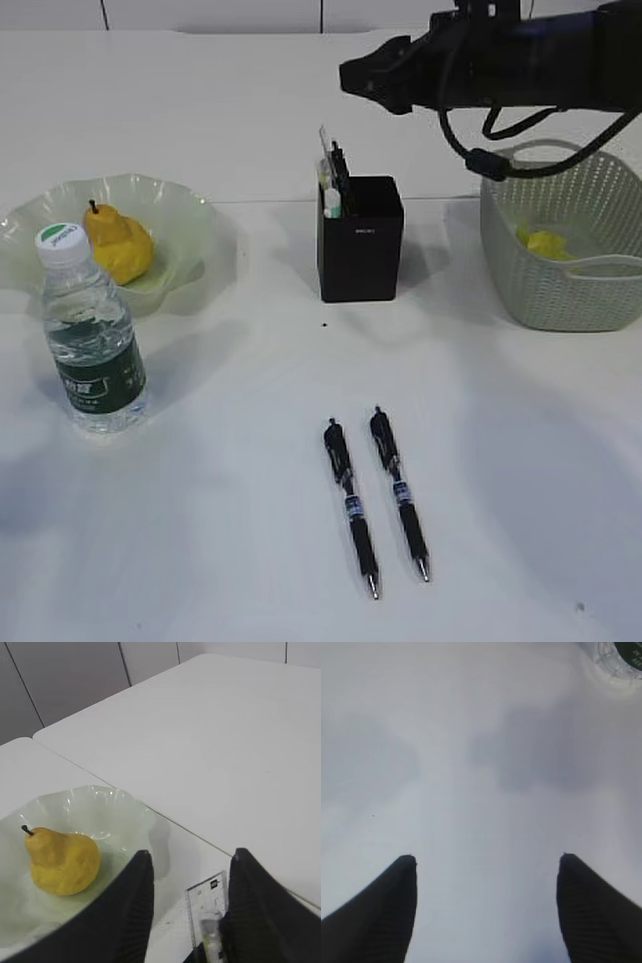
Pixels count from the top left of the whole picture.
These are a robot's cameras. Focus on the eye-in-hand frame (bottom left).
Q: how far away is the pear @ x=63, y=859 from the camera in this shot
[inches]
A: 14.0 in
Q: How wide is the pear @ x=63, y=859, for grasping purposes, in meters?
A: 0.073 m
